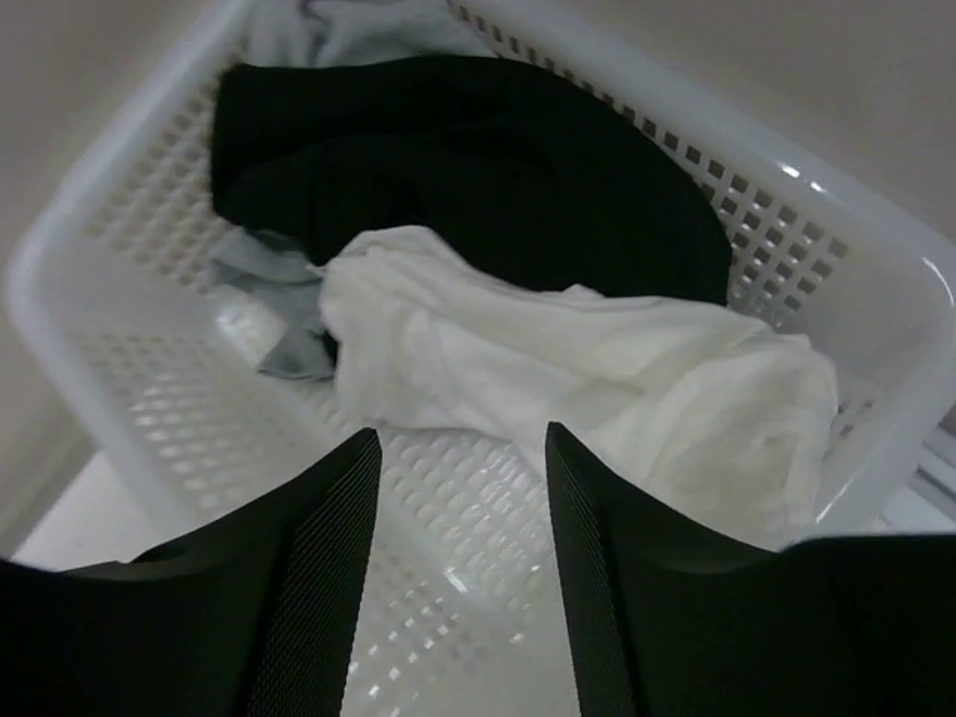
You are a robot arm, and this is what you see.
Operator: Please say if the white fabric at <705, 407> is on the left or right of the tool.
Robot: Right.
Operator: Looking at this photo, what's the depth of the white fabric at <705, 407>?
Robot: 0.22 meters.
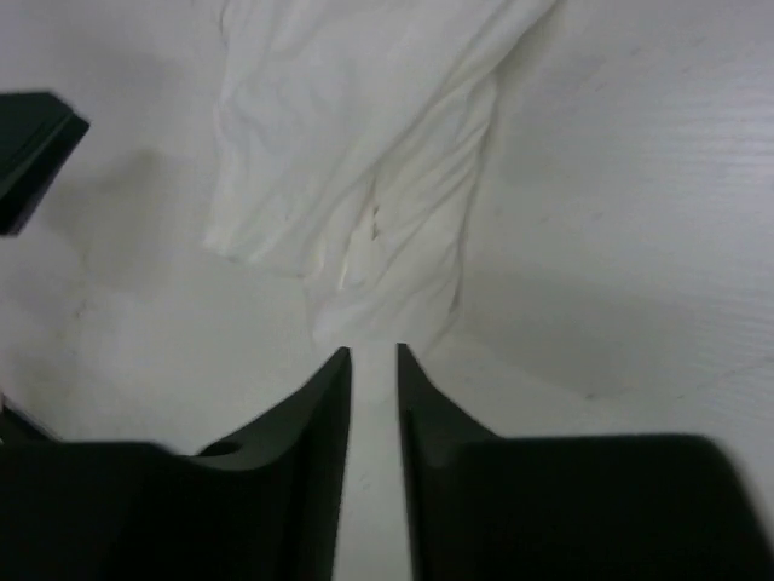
Operator: Please say if the white fabric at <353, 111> is on the left or right of the tool.
Robot: Left.
Operator: Looking at this photo, what's the depth of the white fabric?
Robot: 0.23 meters.
